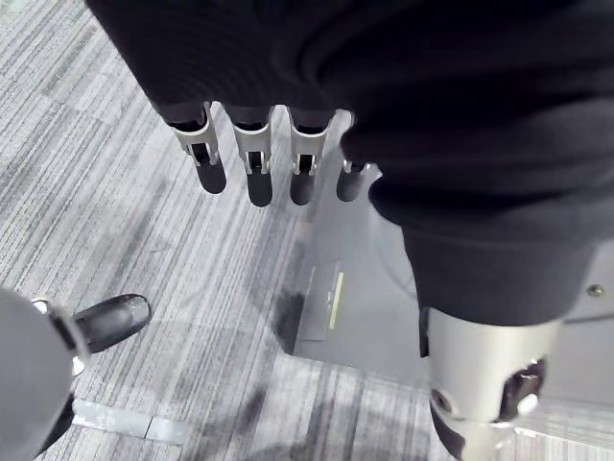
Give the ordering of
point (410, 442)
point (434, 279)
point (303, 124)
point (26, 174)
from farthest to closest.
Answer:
1. point (410, 442)
2. point (26, 174)
3. point (303, 124)
4. point (434, 279)

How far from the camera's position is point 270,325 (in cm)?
56.5

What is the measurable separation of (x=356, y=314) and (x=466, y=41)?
16.88 inches

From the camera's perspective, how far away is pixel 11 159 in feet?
1.581

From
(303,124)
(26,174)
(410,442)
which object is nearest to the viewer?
(303,124)

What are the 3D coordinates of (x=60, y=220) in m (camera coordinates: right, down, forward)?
(-0.428, -0.033, 0.489)

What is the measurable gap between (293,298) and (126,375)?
0.307m

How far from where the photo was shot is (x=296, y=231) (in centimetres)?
62.9

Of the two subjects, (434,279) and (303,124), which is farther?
(303,124)

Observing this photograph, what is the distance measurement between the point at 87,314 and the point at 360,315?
16.25 inches

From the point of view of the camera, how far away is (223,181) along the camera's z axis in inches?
6.65

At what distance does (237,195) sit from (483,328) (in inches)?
23.08

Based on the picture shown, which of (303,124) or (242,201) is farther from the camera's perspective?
(242,201)

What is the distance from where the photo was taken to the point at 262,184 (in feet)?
0.559

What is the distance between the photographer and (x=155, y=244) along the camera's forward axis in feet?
1.743

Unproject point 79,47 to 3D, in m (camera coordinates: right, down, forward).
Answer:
(-0.464, -0.380, 0.565)

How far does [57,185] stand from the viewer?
1.634 ft

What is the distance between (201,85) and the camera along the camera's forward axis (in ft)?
0.245

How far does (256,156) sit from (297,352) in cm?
49.7

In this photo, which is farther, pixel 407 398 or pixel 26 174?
pixel 407 398

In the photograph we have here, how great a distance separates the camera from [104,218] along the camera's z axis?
51.1 centimetres

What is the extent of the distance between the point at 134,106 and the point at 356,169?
0.622 metres

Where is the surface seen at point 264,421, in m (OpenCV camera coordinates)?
(-0.091, 0.328, 0.527)
